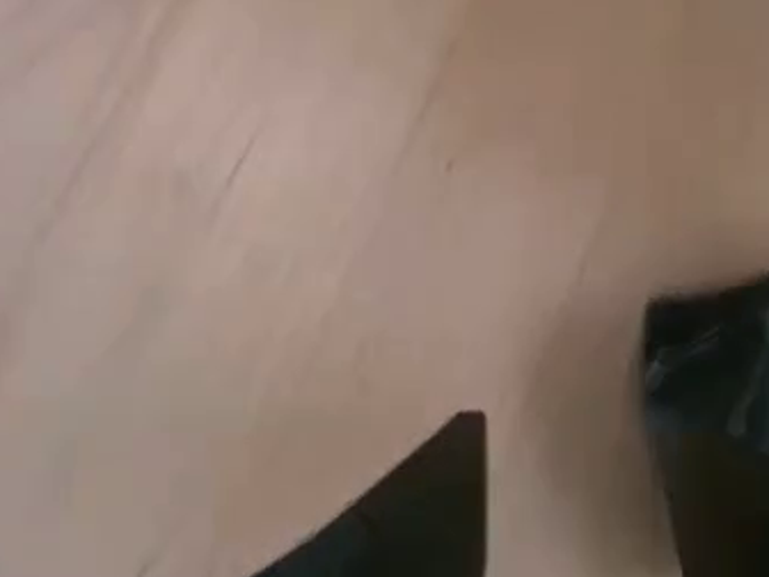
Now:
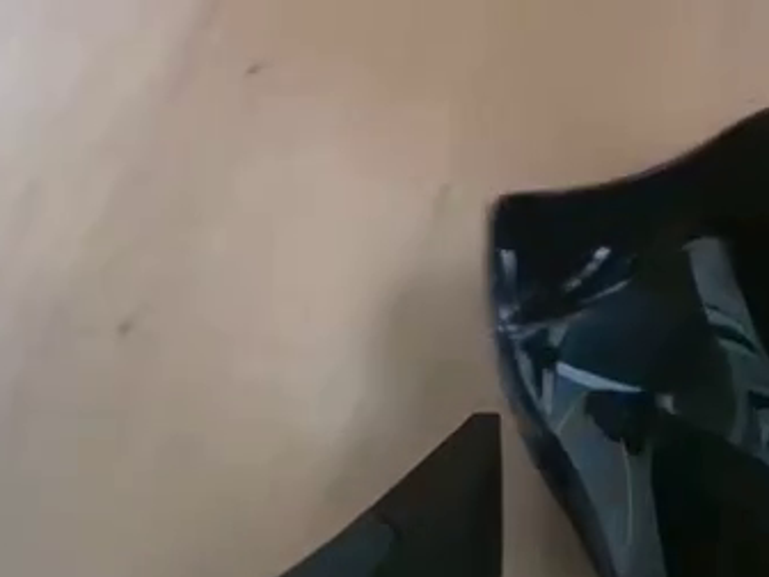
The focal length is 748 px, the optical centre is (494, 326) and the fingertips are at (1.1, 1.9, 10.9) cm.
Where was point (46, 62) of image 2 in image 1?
[311, 155]
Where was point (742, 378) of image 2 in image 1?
out of view
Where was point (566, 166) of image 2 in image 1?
[685, 253]
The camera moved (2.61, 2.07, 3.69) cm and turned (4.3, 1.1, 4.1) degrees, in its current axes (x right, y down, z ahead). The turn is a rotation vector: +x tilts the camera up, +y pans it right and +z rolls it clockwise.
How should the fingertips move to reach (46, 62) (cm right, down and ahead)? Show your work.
Same point in image 1: (311, 155)
Lens distortion: small
Corrected for the turn = (311, 155) rotated by (-4.3, -1.1, -4.1) degrees = (289, 226)
Shift in x = 289 - 46 = 243 px
Pixels from centre = 289 - 494 = -205 px
Depth = (focal length · move right - pixels from centre · move ahead) / shift = (748 · 2.61 - (-205) · 3.69) / 243 = (1952.28 - (-756.45)) / 243 = 2708.73 / 243 = 11.1 cm
Right of the camera = (x - centre x) · depth / focal length = (46 - 494) · 11.1 / 748 = -6.6 cm
Down from the camera = (y - centre y) · depth / focal length = (62 - 326) · 11.1 / 748 = -3.9 cm
From the fingertips = (right, down, depth) - fingertips = (-6.6, -3.9, 11.1) - (1.1, 1.9, 10.9) = (-7.7, -5.8, 0.2) cm
Between the fingers? no
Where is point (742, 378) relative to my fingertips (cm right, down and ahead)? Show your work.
Same point in image 1: out of view, so can't triangulate
Depth ≈ 12.0 cm
Right of the camera = (x - centre x) · depth / focal length = (742 - 494) · 12.0 / 748 = 4.0 cm
Down from the camera = (y - centre y) · depth / focal length = (378 - 326) · 12.0 / 748 = 0.8 cm
From the fingertips = (right, down, depth) - fingertips = (4.0, 0.8, 12.0) - (1.1, 1.9, 10.9) = (2.9, -1.1, 1.1) cm
Between the fingers? maybe
